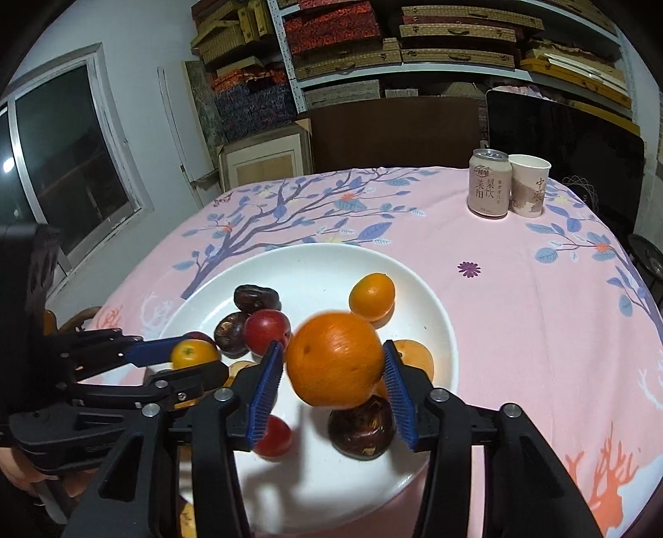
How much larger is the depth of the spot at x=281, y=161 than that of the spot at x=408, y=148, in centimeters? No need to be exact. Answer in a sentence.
The spot at x=281, y=161 sits deeper in the scene than the spot at x=408, y=148, by 20 centimeters.
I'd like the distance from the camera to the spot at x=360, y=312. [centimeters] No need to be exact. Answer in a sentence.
The camera is separated from the spot at x=360, y=312 by 20 centimeters.
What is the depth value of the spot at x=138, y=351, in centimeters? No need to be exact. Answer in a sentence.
The camera depth at the spot at x=138, y=351 is 13 centimeters.
